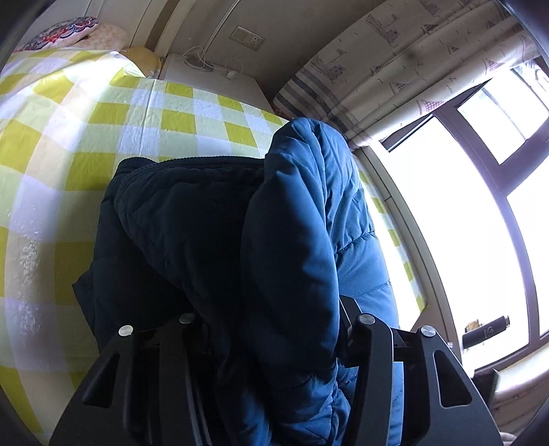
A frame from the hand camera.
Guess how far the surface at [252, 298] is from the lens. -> roughly 8.6 centimetres
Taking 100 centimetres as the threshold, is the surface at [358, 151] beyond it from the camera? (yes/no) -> no
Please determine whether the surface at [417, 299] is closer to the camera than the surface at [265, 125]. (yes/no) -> no
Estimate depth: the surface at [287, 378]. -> roughly 7.2 centimetres
